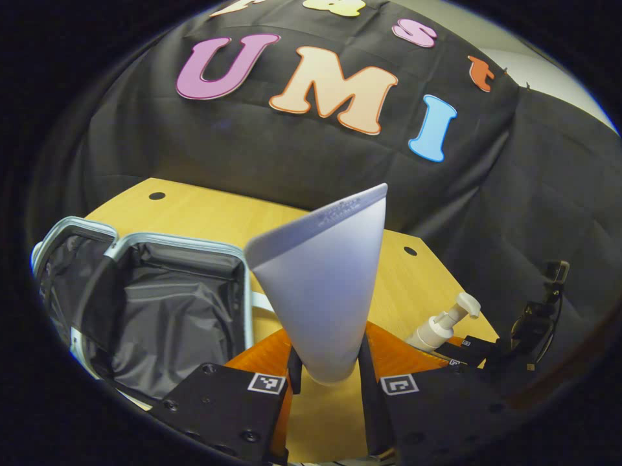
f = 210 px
Which of the two, pixel [316, 132] or the tube at [321, 291], is further from the camera?
=> Pixel [316, 132] is deeper.
dist the tube at [321, 291] to pixel [309, 349] (centimetres)?
=> The distance is about 4.2 centimeters.
what is the distance from camera to pixel [434, 131] minus the distance to the open suitcase at [180, 311]
Report lengths in centimetres.
=> My estimate is 29.8 centimeters.
Any idea how far the open suitcase at [180, 311] is from pixel [177, 297] (centimetres)?
=> Best guess: 2.7 centimeters.
Which is closer: pixel [194, 125], pixel [309, 349]?
=> Pixel [309, 349] sits closer.
